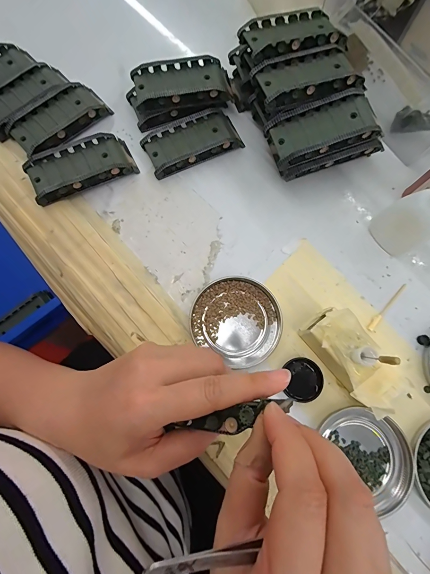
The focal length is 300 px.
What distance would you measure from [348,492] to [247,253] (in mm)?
205

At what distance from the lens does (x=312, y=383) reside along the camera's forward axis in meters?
0.257

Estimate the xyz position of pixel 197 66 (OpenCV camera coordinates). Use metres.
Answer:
(-0.018, -0.223, 0.303)

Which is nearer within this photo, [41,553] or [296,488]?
[296,488]

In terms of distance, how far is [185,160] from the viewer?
29.3 centimetres

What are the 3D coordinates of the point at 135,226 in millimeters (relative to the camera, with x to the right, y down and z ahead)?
(-77, -59, 290)

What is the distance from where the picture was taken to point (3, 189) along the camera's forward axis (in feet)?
0.948

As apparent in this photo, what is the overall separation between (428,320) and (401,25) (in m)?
0.325

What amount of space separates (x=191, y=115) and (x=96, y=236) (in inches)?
6.10

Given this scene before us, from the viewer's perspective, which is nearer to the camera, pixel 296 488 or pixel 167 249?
pixel 296 488

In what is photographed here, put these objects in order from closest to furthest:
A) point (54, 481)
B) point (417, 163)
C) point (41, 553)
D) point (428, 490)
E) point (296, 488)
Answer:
point (296, 488) < point (41, 553) < point (54, 481) < point (428, 490) < point (417, 163)

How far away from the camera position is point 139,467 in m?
0.182

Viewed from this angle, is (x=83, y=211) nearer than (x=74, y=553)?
No

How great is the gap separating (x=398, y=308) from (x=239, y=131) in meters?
0.240

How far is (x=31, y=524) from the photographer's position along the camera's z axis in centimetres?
16.8

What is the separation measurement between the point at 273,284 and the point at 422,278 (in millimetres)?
144

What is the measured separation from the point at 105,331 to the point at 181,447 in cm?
12.4

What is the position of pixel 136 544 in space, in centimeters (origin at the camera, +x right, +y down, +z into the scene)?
(-5.6, 18.6, 21.5)

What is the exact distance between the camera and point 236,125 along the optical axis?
12.77 inches

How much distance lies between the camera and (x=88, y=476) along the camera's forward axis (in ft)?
0.688

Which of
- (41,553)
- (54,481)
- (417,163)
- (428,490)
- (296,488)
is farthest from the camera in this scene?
(417,163)

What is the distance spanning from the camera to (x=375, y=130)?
10.07 inches

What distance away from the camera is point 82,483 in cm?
20.1
